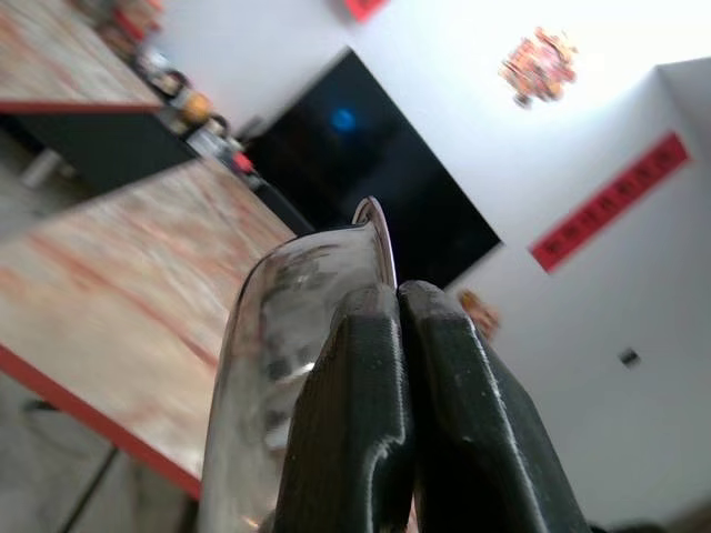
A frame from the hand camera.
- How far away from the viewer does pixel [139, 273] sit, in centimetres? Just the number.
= 47.1
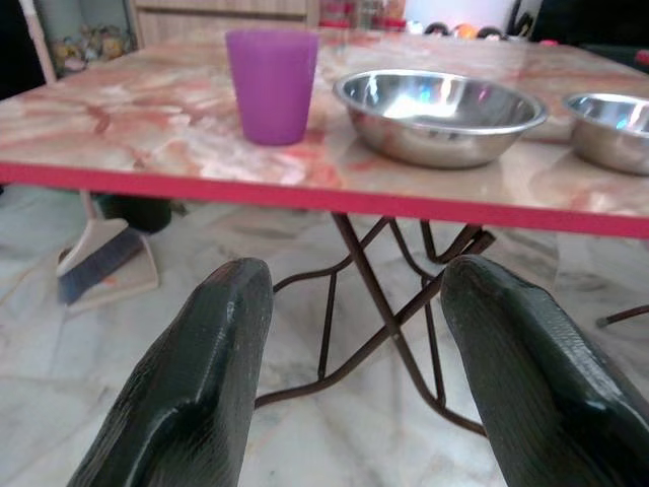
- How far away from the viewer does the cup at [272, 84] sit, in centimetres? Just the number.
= 30.4
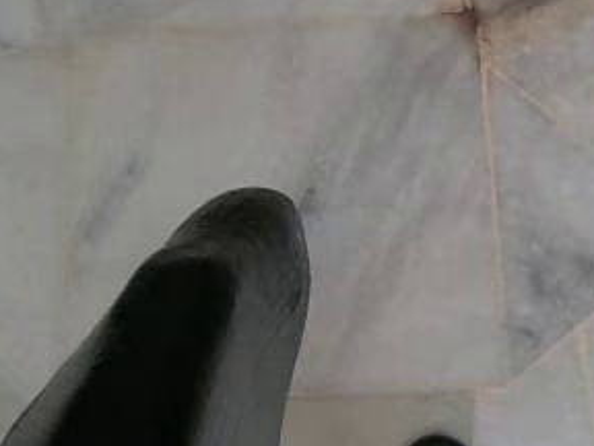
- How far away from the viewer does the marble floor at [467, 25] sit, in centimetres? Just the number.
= 70.3
